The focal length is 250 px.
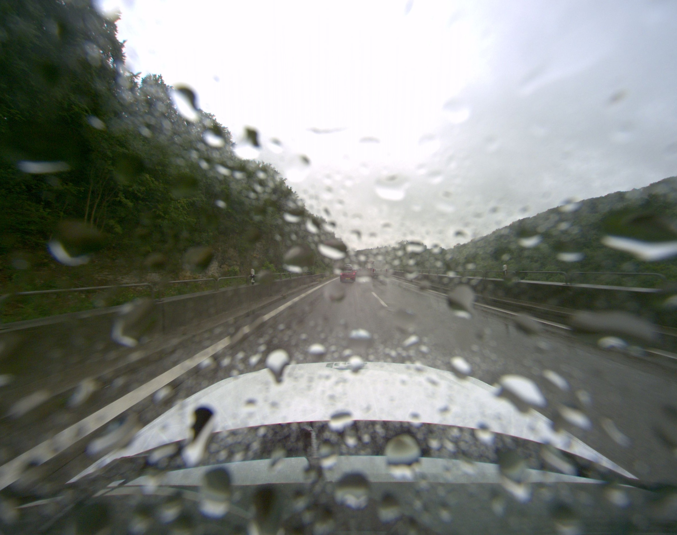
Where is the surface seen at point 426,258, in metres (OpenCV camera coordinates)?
(21.55, -1.87, 65.67)

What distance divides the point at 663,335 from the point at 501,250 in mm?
6486

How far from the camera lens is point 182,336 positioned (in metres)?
5.40

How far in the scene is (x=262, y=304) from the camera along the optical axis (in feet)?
32.2

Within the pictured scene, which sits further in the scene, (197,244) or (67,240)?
(197,244)

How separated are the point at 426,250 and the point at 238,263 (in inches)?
1972

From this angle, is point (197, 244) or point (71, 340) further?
point (197, 244)

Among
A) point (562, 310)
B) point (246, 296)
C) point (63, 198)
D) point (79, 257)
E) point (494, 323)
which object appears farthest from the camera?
point (63, 198)

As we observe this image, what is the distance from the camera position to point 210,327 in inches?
235

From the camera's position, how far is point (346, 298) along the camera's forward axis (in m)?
26.6

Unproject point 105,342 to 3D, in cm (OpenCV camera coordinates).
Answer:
(-389, 125, 416)

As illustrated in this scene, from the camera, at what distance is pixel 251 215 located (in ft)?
95.7

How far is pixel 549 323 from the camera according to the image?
662 cm

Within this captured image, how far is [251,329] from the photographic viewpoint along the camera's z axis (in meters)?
6.48

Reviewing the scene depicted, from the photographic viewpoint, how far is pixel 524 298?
387 inches

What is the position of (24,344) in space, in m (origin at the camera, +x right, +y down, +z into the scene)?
(-3.86, 0.94, 3.07)

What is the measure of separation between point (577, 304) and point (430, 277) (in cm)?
1450

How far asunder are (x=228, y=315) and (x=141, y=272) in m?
16.8

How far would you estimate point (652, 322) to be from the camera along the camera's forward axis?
5.68 m

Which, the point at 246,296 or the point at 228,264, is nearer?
the point at 246,296

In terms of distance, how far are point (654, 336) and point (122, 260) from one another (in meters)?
26.6

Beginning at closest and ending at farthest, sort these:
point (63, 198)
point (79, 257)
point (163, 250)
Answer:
point (79, 257) → point (163, 250) → point (63, 198)

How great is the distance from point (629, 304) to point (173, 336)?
10.7 meters
